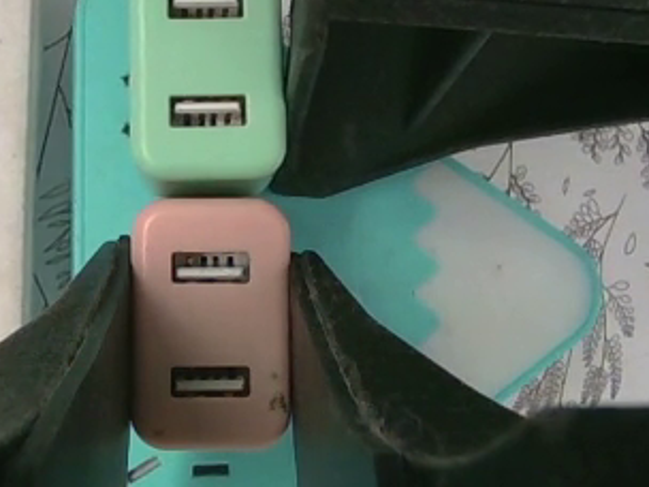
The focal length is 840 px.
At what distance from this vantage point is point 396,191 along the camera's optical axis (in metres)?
0.186

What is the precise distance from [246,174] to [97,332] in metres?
0.042

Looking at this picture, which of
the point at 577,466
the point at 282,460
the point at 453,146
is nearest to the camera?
the point at 577,466

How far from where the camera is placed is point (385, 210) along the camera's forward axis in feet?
0.610

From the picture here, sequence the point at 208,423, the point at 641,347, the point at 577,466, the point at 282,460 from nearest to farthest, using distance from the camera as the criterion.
1. the point at 577,466
2. the point at 208,423
3. the point at 282,460
4. the point at 641,347

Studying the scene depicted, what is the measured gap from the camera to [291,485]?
0.595 feet

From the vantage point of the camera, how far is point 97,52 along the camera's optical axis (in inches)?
6.84

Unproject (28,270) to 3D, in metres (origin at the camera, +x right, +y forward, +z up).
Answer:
(-0.063, 0.175, -0.006)

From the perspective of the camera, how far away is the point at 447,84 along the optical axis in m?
0.136

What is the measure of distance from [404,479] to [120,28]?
0.479 ft

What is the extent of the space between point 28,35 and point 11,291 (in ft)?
0.180

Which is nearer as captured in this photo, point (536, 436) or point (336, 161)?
point (536, 436)

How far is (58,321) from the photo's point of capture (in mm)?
104

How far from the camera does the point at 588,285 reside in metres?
0.197

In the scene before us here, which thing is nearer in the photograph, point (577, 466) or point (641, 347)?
point (577, 466)

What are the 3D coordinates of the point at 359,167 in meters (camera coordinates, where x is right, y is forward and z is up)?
(0.007, 0.164, 0.015)

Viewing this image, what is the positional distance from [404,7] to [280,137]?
3.6 cm

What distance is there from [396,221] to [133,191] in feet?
0.188

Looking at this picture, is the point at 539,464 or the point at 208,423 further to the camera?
the point at 208,423

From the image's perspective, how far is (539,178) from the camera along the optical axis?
24.8 centimetres

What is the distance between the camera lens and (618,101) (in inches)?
5.48

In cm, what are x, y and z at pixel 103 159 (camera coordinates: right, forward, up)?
(-4.7, 17.3, 1.8)
